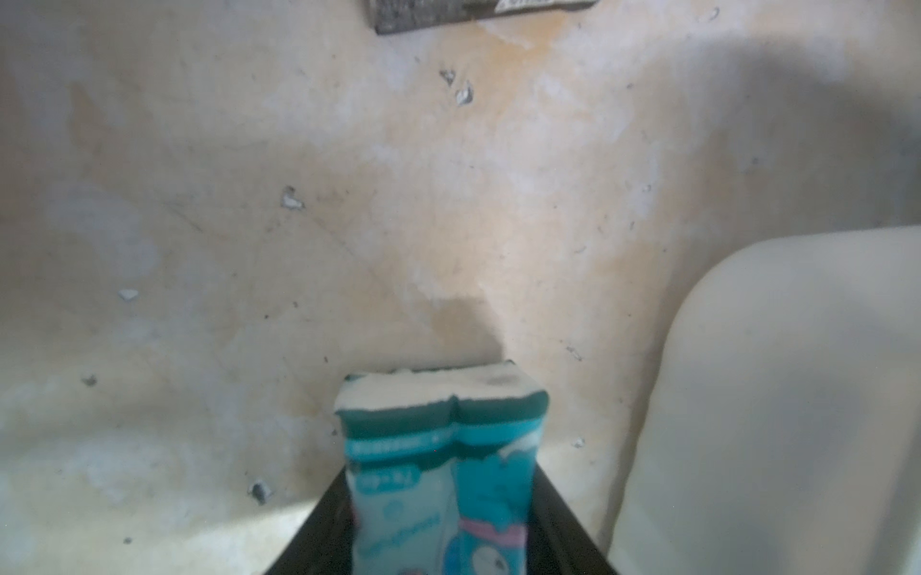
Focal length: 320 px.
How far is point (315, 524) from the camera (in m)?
0.07
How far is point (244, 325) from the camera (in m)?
0.09
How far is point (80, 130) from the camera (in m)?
0.07
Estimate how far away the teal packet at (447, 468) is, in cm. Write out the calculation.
Physical size ~ 4.1 cm
Edges: (346, 468), (534, 468)
Size in the image = 534 - 346 = 188 px
Distance from the camera = focal length * physical size / size in the image = 320 * 4.1 / 188 = 7.0 cm
